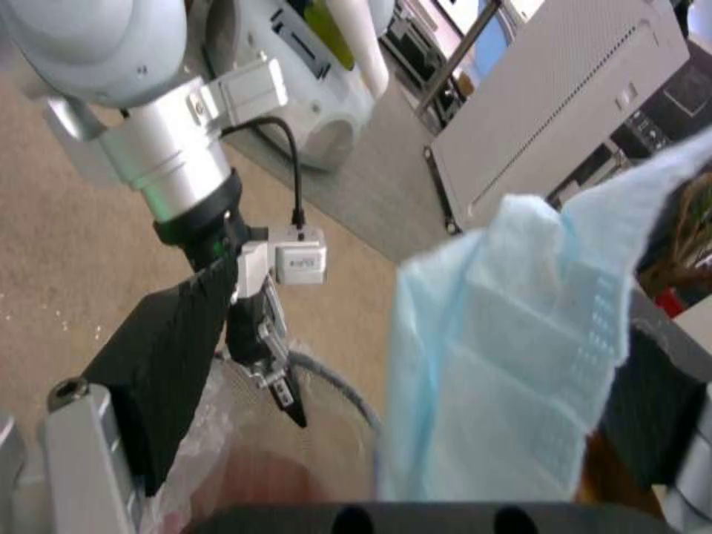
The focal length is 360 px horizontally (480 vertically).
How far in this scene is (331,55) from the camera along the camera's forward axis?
114.1 centimetres

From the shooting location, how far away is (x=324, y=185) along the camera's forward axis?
4.057 feet

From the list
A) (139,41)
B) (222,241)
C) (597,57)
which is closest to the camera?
(139,41)

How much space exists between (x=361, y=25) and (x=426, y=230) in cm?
83.2

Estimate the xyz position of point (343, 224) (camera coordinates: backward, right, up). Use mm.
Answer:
(-1202, -45, 108)

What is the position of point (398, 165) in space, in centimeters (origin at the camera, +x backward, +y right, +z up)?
(-182.3, 21.3, 38.9)

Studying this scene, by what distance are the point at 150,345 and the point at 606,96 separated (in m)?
1.896

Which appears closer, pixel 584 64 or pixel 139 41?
pixel 139 41

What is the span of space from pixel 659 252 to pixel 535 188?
106.9 cm

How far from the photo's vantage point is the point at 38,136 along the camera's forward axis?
644 mm

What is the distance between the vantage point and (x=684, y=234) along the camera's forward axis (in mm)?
2035

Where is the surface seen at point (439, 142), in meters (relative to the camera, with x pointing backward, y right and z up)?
(-2.101, 0.483, 0.546)

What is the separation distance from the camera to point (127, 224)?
0.679 meters

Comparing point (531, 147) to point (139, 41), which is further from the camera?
point (531, 147)

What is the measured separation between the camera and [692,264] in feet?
6.654

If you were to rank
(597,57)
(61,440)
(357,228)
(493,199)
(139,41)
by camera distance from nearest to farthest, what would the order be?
(61,440)
(139,41)
(357,228)
(597,57)
(493,199)

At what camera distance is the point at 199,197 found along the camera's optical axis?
0.250m

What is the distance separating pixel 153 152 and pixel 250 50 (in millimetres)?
879

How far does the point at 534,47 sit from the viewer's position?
1735 millimetres

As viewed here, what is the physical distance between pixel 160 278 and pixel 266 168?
46.6 cm

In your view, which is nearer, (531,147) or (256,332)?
(256,332)

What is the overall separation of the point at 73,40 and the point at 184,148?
0.067 m

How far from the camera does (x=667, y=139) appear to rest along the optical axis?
2.161m
